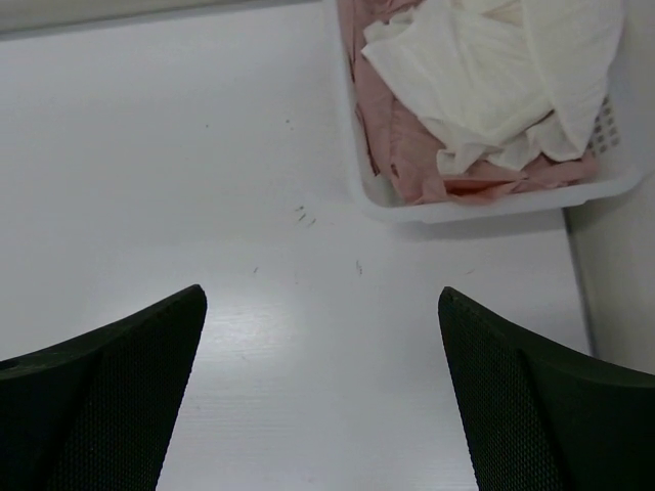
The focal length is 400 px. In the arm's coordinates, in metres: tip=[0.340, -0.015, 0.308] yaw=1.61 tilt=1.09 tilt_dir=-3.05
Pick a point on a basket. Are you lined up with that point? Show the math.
Basket: pixel (491, 210)
Going straight down, the gripper lands at: (357, 319)
Offset right in the picture ≈ 0.121 m
Offset up in the picture ≈ 0.091 m
Picture right, in the arm's axes = (cos(yaw), sin(yaw)) = (cos(1.61), sin(1.61)) = (-0.039, 0.999)
Picture up, in the arm's axes = (-sin(yaw), cos(yaw)) = (-0.999, -0.039)
Move = offset right × picture right + offset up × picture up = 0.121 × (-0.039, 0.999) + 0.091 × (-0.999, -0.039) = (-0.096, 0.117) m
Target = tip + move = (0.340, -0.015) + (-0.096, 0.117) = (0.244, 0.102) m
Length of the move = √((-0.096)² + 0.117²) = 0.151 m
Lined up (within 0.02 m)? 0.151 ≥ 0.02, so no
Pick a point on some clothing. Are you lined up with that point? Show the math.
Clothing: pixel (491, 72)
Going straight down, the gripper lands at: (357, 319)
Offset right in the picture ≈ 0.139 m
Offset up in the picture ≈ 0.241 m
Picture right, in the arm's axes = (cos(yaw), sin(yaw)) = (cos(1.61), sin(1.61)) = (-0.039, 0.999)
Picture up, in the arm's axes = (-sin(yaw), cos(yaw)) = (-0.999, -0.039)
Move = offset right × picture right + offset up × picture up = 0.139 × (-0.039, 0.999) + 0.241 × (-0.999, -0.039) = (-0.246, 0.129) m
Target = tip + move = (0.340, -0.015) + (-0.246, 0.129) = (0.094, 0.114) m
Length of the move = √((-0.246)² + 0.129²) = 0.278 m
Lined up (within 0.02 m)? 0.278 ≥ 0.02, so no
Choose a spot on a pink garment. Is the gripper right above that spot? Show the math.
Pink garment: pixel (409, 169)
Going straight down, the gripper lands at: (357, 319)
Offset right in the picture ≈ 0.055 m
Offset up in the picture ≈ 0.140 m
Picture right, in the arm's axes = (cos(yaw), sin(yaw)) = (cos(1.61), sin(1.61)) = (-0.039, 0.999)
Picture up, in the arm's axes = (-sin(yaw), cos(yaw)) = (-0.999, -0.039)
Move = offset right × picture right + offset up × picture up = 0.055 × (-0.039, 0.999) + 0.140 × (-0.999, -0.039) = (-0.142, 0.049) m
Target = tip + move = (0.340, -0.015) + (-0.142, 0.049) = (0.198, 0.034) m
Length of the move = √((-0.142)² + 0.049²) = 0.150 m
Lined up (within 0.02 m)? 0.150 ≥ 0.02, so no
